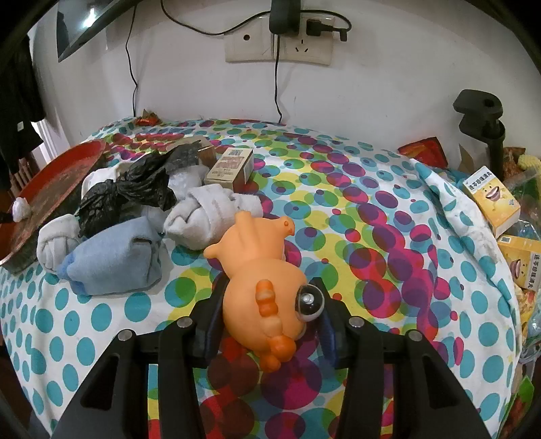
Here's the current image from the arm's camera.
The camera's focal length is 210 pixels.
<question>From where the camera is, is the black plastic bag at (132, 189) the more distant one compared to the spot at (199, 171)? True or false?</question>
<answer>false</answer>
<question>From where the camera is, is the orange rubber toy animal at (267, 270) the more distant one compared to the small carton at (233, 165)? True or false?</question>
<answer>false</answer>
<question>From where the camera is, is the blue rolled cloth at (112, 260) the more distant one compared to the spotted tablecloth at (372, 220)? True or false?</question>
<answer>false</answer>
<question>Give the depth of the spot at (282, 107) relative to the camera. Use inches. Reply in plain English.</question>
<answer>From the viewpoint of this photo, the spot at (282, 107) is 12.0 in away.</answer>
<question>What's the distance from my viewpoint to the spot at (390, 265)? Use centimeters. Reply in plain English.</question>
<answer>The distance from the camera to the spot at (390, 265) is 14.6 cm.</answer>
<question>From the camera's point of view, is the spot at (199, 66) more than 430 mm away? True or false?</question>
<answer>false</answer>
